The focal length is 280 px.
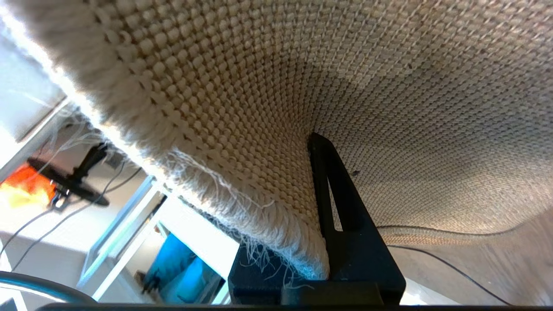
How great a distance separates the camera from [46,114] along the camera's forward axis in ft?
3.166

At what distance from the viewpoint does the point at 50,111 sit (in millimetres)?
964

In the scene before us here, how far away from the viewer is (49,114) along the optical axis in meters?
0.961

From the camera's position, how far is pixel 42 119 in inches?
37.86
